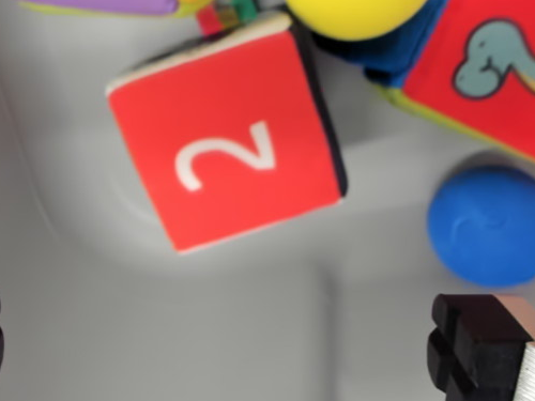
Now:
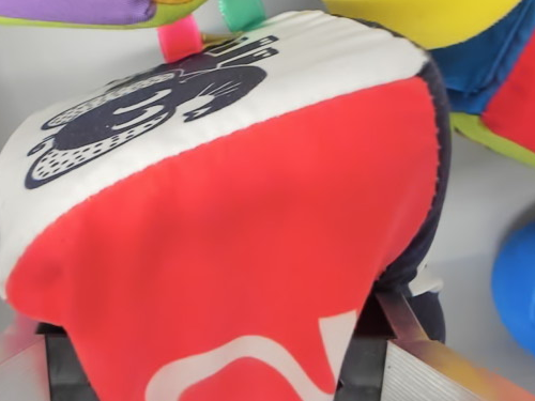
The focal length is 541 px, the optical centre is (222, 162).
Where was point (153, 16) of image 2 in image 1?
[177, 10]
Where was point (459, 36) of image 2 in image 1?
[381, 29]
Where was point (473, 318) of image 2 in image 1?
[413, 255]
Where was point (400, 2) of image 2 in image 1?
[339, 5]
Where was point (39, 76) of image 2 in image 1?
[77, 55]
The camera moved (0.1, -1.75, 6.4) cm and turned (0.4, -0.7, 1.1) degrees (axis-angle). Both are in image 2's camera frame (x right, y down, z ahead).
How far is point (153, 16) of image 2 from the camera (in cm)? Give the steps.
In image 1: (177, 10)
Lens distortion: small
Corrected for the turn = (177, 10) rotated by (-0.4, 0.7, -1.1) degrees = (181, 15)
Parallax in x = 181 - 153 = 28 px
Pixels from centre = 181 - 222 = -41 px
Depth = (focal length · move right - pixels from centre · move ahead) / parallax = (541 · 0.1 - (-41) · 6.4) / 28 = (54.1 - (-262.4)) / 28 = 316.5 / 28 = 11.3 cm
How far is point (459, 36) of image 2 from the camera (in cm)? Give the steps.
In image 1: (381, 29)
Lens distortion: small
Corrected for the turn = (381, 29) rotated by (-0.4, 0.7, -1.1) degrees = (385, 29)
Parallax in x = 385 - 459 = -74 px
Pixels from centre = 385 - 222 = 163 px
Depth = (focal length · move right - pixels from centre · move ahead) / parallax = (541 · 0.1 - 163 · 6.4) / (-74) = (54.1 - 1043.2) / (-74) = -989.1 / (-74) = 13.4 cm
